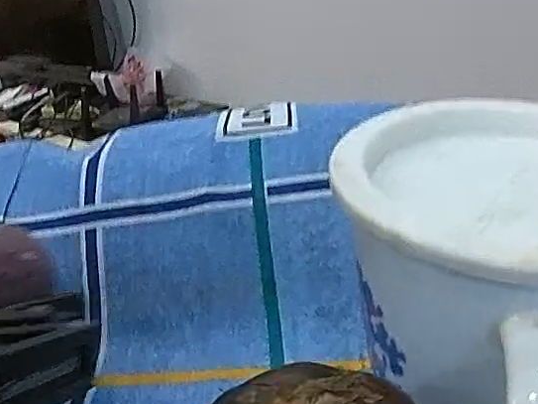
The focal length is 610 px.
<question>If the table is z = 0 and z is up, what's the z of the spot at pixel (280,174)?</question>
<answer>approx. 2.0 inches</answer>
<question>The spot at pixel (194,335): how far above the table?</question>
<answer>approx. 0.0 inches</answer>
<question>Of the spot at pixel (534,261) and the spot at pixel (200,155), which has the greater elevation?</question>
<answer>the spot at pixel (534,261)</answer>
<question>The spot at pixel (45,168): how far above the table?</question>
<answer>approx. 2.2 inches</answer>
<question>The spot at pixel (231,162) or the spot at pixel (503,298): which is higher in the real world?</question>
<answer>the spot at pixel (503,298)</answer>
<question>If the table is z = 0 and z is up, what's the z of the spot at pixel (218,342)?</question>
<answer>approx. 0.0 inches</answer>
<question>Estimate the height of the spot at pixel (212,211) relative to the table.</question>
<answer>approx. 1.6 inches</answer>
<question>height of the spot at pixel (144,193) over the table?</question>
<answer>approx. 1.9 inches</answer>
